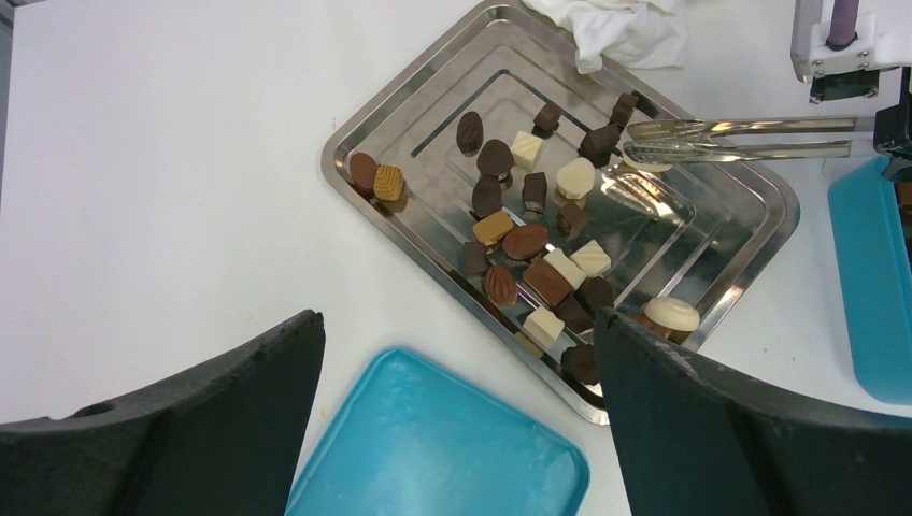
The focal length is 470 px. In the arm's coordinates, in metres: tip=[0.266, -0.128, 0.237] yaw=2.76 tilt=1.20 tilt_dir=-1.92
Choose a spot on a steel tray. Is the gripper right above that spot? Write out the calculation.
Steel tray: pixel (692, 226)
Where the gripper would land: (483, 372)
Error right in the image ≈ 0.175 m
Error up in the image ≈ 0.117 m
Image right, in the arm's axes = (cos(yaw), sin(yaw)) = (cos(2.76), sin(2.76)) = (-0.928, 0.372)
Image up, in the arm's axes = (-sin(yaw), cos(yaw)) = (-0.372, -0.928)
Move = error right × image right + error up × image up = 0.175 × (-0.928, 0.372) + 0.117 × (-0.372, -0.928) = (-0.206, -0.043) m
New position = tip + move = (0.266, -0.128) + (-0.206, -0.043) = (0.060, -0.171) m
Distance to move = √((-0.206)² + (-0.043)²) = 0.210 m
Lined up (within 0.02 m)? 0.210 ≥ 0.02, so no
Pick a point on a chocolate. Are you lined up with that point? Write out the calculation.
Chocolate: pixel (527, 239)
Where the gripper would land: (483, 372)
Error right in the image ≈ 0.037 m
Error up in the image ≈ 0.103 m
Image right, in the arm's axes = (cos(yaw), sin(yaw)) = (cos(2.76), sin(2.76)) = (-0.928, 0.372)
Image up, in the arm's axes = (-sin(yaw), cos(yaw)) = (-0.372, -0.928)
Move = error right × image right + error up × image up = 0.037 × (-0.928, 0.372) + 0.103 × (-0.372, -0.928) = (-0.073, -0.082) m
New position = tip + move = (0.266, -0.128) + (-0.073, -0.082) = (0.193, -0.210) m
Distance to move = √((-0.073)² + (-0.082)²) = 0.110 m
Lined up (within 0.02 m)? 0.110 ≥ 0.02, so no
